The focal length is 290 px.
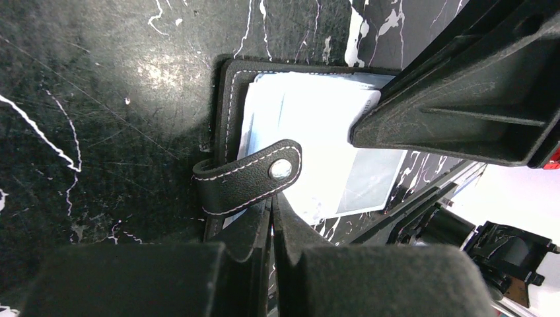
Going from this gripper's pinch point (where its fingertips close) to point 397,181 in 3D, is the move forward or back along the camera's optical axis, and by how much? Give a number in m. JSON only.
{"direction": "forward", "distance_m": 0.145}

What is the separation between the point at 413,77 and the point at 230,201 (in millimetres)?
104

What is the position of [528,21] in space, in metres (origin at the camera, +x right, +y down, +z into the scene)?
(0.095, -0.052, 0.106)

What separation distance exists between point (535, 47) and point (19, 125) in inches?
7.19

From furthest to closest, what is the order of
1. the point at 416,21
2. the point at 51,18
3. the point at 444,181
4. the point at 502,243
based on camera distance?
the point at 444,181, the point at 502,243, the point at 416,21, the point at 51,18

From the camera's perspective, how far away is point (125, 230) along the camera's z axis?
11.0cm

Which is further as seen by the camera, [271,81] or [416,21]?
[416,21]

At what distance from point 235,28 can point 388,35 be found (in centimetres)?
10.5

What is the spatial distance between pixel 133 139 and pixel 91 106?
0.02 meters

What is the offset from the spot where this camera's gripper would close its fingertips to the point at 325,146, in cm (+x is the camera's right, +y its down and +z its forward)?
(2.9, -2.5, 0.0)

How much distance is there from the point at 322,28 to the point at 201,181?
0.09m

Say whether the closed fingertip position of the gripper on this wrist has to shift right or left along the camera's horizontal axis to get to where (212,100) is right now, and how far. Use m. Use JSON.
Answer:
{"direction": "left", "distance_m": 0.021}

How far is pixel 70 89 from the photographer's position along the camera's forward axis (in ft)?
0.26

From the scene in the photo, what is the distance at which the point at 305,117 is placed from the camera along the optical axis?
0.13 m

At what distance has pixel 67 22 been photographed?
71 mm

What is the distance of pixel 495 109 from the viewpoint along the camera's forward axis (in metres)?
0.13

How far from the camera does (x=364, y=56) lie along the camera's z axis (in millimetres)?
159

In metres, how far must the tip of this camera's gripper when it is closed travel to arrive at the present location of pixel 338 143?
0.05

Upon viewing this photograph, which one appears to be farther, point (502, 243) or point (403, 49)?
point (502, 243)

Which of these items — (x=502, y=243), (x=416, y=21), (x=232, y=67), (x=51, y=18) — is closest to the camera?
(x=51, y=18)

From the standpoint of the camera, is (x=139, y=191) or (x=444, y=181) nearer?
(x=139, y=191)

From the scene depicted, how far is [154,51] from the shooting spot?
8.7 centimetres

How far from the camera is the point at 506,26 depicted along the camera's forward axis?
0.11 meters

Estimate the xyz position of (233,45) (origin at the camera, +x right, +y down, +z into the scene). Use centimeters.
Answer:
(-1.5, -4.2, 10.4)

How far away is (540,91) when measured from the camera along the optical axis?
0.12m

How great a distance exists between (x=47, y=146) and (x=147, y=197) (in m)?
0.04

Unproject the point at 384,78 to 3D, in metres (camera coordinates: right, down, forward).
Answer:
(0.064, -0.049, 0.167)
